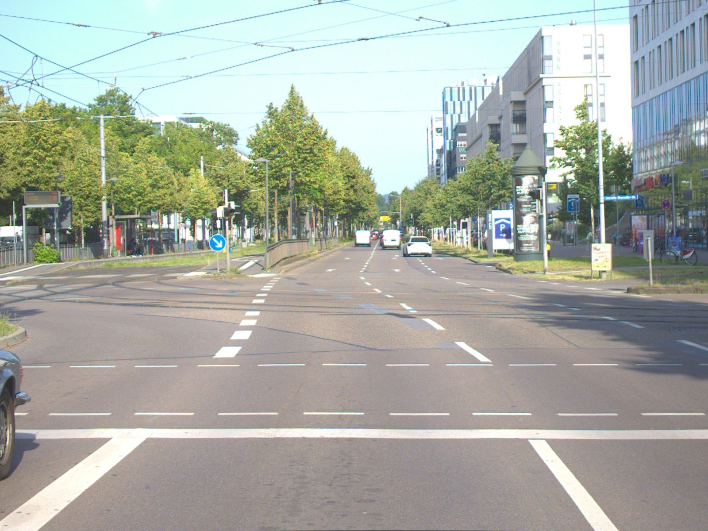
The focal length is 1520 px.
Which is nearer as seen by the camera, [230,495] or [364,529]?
[364,529]

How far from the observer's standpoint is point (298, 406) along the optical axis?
13422 mm

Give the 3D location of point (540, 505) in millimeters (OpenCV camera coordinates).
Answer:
(1056, 1348, 8552)

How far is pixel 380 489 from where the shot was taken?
9138mm

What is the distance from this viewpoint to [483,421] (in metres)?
12.5

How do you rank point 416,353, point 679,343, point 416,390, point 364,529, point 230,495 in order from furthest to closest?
point 679,343 > point 416,353 > point 416,390 > point 230,495 > point 364,529

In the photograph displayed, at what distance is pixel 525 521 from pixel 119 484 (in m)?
2.65

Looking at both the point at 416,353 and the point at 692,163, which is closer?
the point at 416,353

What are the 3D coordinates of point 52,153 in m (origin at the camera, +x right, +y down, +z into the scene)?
(-14.59, -5.40, 73.73)

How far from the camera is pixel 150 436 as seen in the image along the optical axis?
1148 centimetres

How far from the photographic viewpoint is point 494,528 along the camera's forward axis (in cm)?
801

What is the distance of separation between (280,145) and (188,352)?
54690 mm

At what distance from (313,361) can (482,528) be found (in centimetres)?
992

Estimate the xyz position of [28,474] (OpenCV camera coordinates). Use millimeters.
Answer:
(-2066, 1318, 9653)

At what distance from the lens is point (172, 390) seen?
1479cm

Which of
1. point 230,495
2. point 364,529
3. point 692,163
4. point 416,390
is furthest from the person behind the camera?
point 692,163

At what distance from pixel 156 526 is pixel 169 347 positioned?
12133 mm

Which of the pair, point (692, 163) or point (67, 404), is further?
point (692, 163)

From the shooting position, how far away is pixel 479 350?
19.2m

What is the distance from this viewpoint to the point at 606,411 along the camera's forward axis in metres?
13.2

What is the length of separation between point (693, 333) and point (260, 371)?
7.95 m

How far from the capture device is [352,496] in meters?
8.95

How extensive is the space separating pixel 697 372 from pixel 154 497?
29.8 feet
